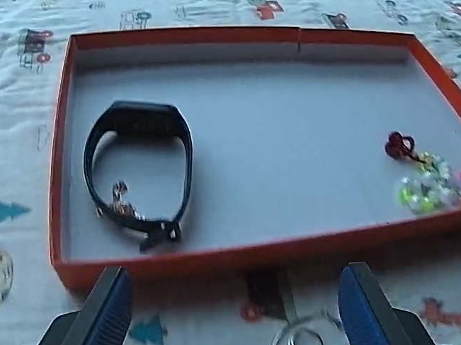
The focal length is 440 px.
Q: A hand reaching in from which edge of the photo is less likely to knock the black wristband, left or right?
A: right
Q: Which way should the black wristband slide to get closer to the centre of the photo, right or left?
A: right
